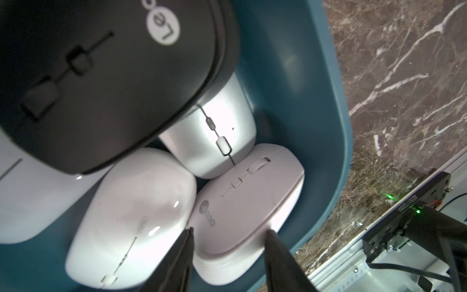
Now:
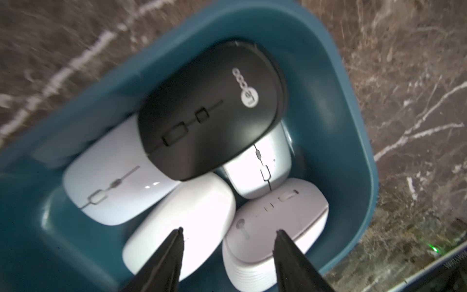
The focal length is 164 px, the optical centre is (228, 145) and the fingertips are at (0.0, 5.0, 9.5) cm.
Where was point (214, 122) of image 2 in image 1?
[106, 71]
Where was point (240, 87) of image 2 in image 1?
[142, 7]
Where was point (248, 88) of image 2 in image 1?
[158, 9]
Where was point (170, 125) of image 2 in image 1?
[28, 84]
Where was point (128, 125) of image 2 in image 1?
out of view
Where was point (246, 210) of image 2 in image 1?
[209, 190]
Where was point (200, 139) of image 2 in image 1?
[92, 102]
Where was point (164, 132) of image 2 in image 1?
[22, 98]
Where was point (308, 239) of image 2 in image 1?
[282, 213]
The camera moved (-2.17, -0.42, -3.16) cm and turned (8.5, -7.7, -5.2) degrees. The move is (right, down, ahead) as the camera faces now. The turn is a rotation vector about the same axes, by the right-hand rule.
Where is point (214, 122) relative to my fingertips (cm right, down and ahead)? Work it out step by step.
Match in image 1: (106, 71)
Lens distortion: small
With the camera's turn undone = (106, 71) rotated by (-8.5, 7.7, 5.2) degrees = (148, 95)
Parallax in x = 148 - 214 = -66 px
Pixels from centre = 148 - 228 = -80 px
Depth = (focal length * move right - pixels from centre * move ahead) / parallax = (164 * (-2.17) - (-80) * (-3.16)) / (-66) = (-355.88 - 252.8) / (-66) = -608.68 / (-66) = 9.2 cm
Right of the camera = (x - centre x) * depth / focal length = (214 - 228) * 9.2 / 164 = -0.8 cm
Down from the camera = (y - centre y) * depth / focal length = (122 - 145) * 9.2 / 164 = -1.3 cm
Offset = (right, down, depth) - fingertips = (-0.8, -1.3, 9.2) - (0.0, 5.0, 9.5) = (-0.8, -6.3, -0.3) cm
Between the fingers? no
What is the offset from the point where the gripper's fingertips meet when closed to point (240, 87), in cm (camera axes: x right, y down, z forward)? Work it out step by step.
Match in image 1: (142, 7)
Lens distortion: small
With the camera's turn undone = (142, 7) rotated by (-8.5, 7.7, 5.2) degrees = (185, 45)
Parallax in x = 185 - 240 = -55 px
Pixels from centre = 185 - 228 = -43 px
Depth = (focal length * move right - pixels from centre * move ahead) / parallax = (164 * (-2.17) - (-43) * (-3.16)) / (-55) = (-355.88 - 135.88) / (-55) = -491.76 / (-55) = 8.9 cm
Right of the camera ≈ 0.6 cm
Down from the camera ≈ -2.9 cm
Offset = (right, down, depth) - fingertips = (0.6, -2.9, 8.9) - (0.0, 5.0, 9.5) = (0.6, -7.9, -0.6) cm
Between the fingers? no
